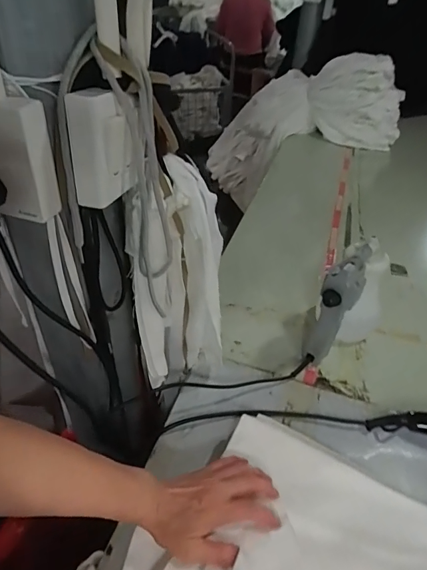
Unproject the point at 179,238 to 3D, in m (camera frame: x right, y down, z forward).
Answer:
(-0.038, -0.052, 0.438)

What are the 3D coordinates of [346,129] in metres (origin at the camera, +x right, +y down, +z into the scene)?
(0.481, -0.561, 1.434)

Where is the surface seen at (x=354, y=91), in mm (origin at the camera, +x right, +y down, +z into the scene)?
(503, -688, 1414)

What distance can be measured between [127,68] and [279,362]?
52.4 cm

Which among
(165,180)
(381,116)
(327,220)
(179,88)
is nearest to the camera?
(165,180)

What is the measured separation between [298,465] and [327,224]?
0.711m

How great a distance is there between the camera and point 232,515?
0.418 meters

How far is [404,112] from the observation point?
1.927m

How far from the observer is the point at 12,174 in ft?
0.987

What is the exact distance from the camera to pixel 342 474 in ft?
1.624

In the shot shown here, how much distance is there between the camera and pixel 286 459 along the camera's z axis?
0.493m

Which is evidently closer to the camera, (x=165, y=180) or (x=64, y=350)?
(x=165, y=180)

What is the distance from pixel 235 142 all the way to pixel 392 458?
4.644 ft

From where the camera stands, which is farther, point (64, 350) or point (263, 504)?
point (64, 350)

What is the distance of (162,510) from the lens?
1.334ft

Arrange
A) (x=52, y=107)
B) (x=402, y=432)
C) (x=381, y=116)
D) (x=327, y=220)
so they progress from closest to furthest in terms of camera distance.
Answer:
(x=52, y=107) → (x=402, y=432) → (x=327, y=220) → (x=381, y=116)

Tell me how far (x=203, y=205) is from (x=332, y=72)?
129.9 centimetres

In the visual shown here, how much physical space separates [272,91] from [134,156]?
141.9 centimetres

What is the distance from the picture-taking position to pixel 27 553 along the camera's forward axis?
764 mm

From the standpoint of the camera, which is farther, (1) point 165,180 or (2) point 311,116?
(2) point 311,116

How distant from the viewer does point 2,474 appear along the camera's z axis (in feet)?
1.083

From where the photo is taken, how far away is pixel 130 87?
312 mm
